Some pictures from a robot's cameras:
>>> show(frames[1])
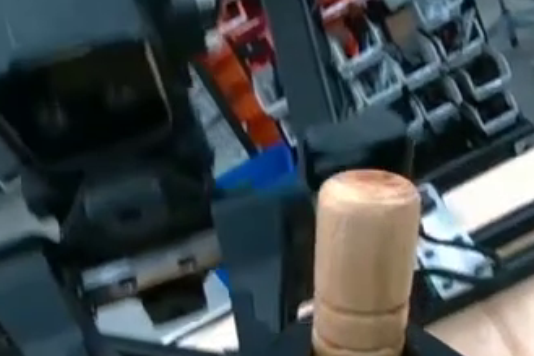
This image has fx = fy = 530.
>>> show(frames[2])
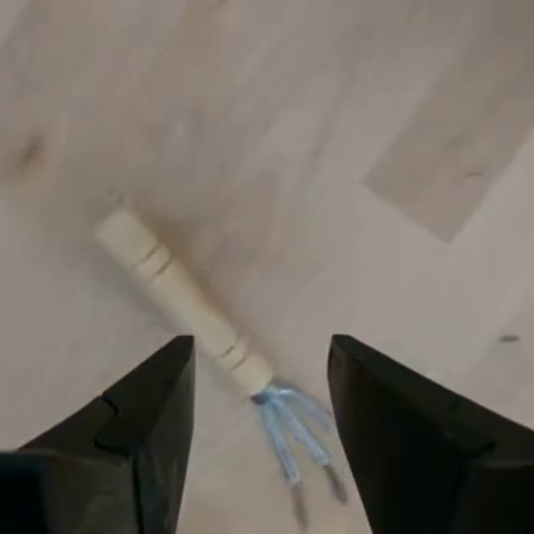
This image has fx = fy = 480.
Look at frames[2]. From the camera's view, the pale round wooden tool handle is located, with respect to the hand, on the left.
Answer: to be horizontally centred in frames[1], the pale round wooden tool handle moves left.
